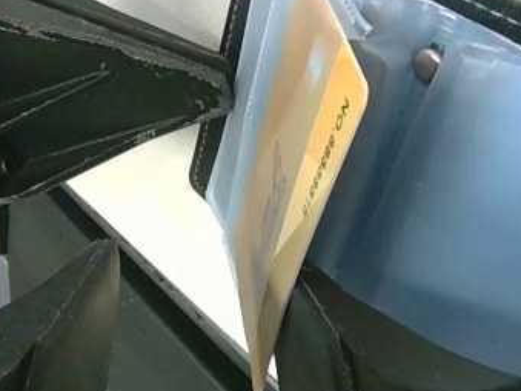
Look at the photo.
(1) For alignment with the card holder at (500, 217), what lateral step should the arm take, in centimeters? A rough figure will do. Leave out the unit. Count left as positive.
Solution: -6
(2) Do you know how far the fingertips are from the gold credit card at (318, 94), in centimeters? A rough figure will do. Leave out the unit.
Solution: 5
